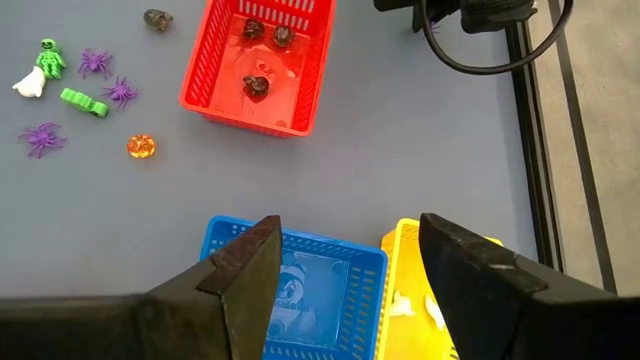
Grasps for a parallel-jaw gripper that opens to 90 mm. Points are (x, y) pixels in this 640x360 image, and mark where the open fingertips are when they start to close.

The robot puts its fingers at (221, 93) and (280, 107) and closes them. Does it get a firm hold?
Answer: No

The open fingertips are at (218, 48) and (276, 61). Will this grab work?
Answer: No

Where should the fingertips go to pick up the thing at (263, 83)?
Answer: [[254, 107], [259, 71]]

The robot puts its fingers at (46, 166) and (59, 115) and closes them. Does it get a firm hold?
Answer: No

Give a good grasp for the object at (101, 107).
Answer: [[79, 121], [96, 91]]

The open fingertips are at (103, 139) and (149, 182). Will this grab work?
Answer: No

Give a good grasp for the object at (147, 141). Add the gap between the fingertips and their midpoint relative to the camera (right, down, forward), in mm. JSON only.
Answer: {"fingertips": [[123, 163], [163, 133]], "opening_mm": 44, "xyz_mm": [-162, -28, 300]}

